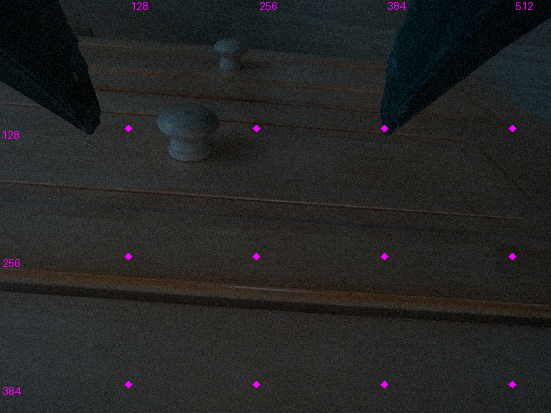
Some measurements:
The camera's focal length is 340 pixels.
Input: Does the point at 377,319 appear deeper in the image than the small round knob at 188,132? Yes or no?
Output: no
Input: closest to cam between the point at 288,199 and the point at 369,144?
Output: the point at 288,199
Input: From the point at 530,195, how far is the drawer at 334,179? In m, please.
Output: 0.085 meters
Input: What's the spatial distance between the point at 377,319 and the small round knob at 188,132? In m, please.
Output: 0.093 meters
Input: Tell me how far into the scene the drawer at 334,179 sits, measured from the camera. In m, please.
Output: 0.140 meters
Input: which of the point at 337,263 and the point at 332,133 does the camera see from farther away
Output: the point at 332,133
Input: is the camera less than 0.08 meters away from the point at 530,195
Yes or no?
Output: no
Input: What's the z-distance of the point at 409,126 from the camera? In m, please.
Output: 0.198 meters
